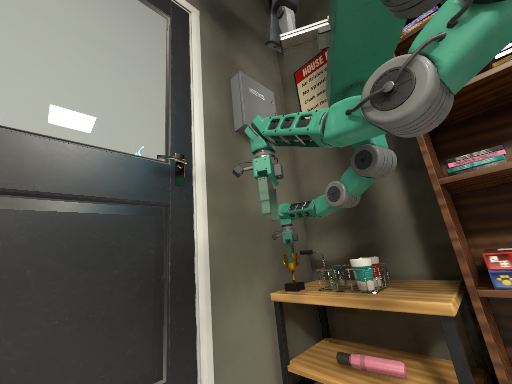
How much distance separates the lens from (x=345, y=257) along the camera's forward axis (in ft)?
4.176

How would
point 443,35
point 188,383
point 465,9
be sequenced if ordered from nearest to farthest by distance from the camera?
point 465,9, point 443,35, point 188,383

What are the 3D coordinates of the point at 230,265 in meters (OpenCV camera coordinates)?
(-0.115, 0.331, 1.001)

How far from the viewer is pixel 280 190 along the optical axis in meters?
1.412

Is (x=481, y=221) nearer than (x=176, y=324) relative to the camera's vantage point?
No

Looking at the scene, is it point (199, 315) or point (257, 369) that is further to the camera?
point (257, 369)

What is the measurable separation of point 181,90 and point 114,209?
26.06 inches

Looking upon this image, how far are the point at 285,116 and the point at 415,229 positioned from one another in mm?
928

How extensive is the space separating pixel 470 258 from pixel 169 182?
3.862ft

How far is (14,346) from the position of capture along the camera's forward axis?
0.536 metres

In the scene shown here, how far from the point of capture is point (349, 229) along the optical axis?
127.6cm

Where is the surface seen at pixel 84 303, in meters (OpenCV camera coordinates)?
(-0.496, 0.323, 0.643)

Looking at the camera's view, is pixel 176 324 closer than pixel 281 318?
Yes

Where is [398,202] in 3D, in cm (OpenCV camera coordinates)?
(71.6, 5.3, 111.7)

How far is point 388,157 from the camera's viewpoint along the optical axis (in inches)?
27.71

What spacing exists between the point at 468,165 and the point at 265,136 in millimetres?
680

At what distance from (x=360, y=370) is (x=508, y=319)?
55.9 cm

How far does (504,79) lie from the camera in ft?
2.374

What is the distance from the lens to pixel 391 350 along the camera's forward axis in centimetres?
101.0

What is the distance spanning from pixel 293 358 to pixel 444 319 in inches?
30.05

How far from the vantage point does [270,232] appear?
1.242 metres

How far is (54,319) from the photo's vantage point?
59.4 cm

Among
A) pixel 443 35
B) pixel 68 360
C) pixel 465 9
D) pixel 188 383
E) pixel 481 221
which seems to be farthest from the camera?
pixel 481 221
